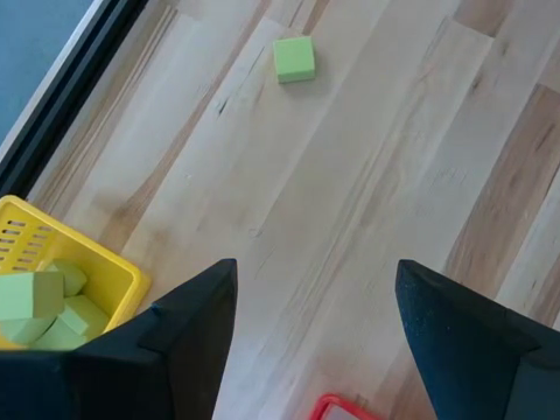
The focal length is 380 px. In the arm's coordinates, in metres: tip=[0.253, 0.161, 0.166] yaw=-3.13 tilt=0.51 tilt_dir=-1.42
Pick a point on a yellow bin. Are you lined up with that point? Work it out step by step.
Yellow bin: at (22, 238)
Going straight down, the gripper lands at: (321, 276)
Gap right in the picture ~ -0.221 m
Gap up in the picture ~ 0.028 m
Picture right, in the arm's axes = (cos(yaw), sin(yaw)) = (cos(-3.13), sin(-3.13)) = (-1.000, -0.012)
Picture up, in the arm's axes = (-sin(yaw), cos(yaw)) = (0.012, -1.000)
Move = gap right * picture right + gap up * picture up = -0.221 * (-1.000, -0.012) + 0.028 * (0.012, -1.000) = (0.221, -0.025) m
Target = tip + move = (0.253, 0.161) + (0.221, -0.025) = (0.474, 0.136) m
Length of the move = sqrt(0.221**2 + (-0.025)**2) = 0.222 m
Lined up (within 0.02 m)? 0.222 >= 0.02, so no
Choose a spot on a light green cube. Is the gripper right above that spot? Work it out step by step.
Light green cube: at (74, 278)
Going straight down, the gripper lands at: (321, 276)
Gap right in the picture ~ -0.184 m
Gap up in the picture ~ -0.002 m
Picture right, in the arm's axes = (cos(yaw), sin(yaw)) = (cos(-3.13), sin(-3.13)) = (-1.000, -0.012)
Picture up, in the arm's axes = (-sin(yaw), cos(yaw)) = (0.012, -1.000)
Move = gap right * picture right + gap up * picture up = -0.184 * (-1.000, -0.012) + (-0.002) * (0.012, -1.000) = (0.184, 0.004) m
Target = tip + move = (0.253, 0.161) + (0.184, 0.004) = (0.437, 0.165) m
Length of the move = sqrt(0.184**2 + 0.004**2) = 0.184 m
Lined up (within 0.02 m)? 0.184 >= 0.02, so no
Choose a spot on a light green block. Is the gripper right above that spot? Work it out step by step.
Light green block: at (292, 50)
Going straight down, the gripper lands at: (321, 276)
Gap right in the picture ~ -0.021 m
Gap up in the picture ~ 0.176 m
Picture right, in the arm's axes = (cos(yaw), sin(yaw)) = (cos(-3.13), sin(-3.13)) = (-1.000, -0.012)
Picture up, in the arm's axes = (-sin(yaw), cos(yaw)) = (0.012, -1.000)
Move = gap right * picture right + gap up * picture up = -0.021 * (-1.000, -0.012) + 0.176 * (0.012, -1.000) = (0.023, -0.176) m
Target = tip + move = (0.253, 0.161) + (0.023, -0.176) = (0.276, -0.015) m
Length of the move = sqrt(0.023**2 + (-0.176)**2) = 0.177 m
Lined up (within 0.02 m)? 0.177 >= 0.02, so no
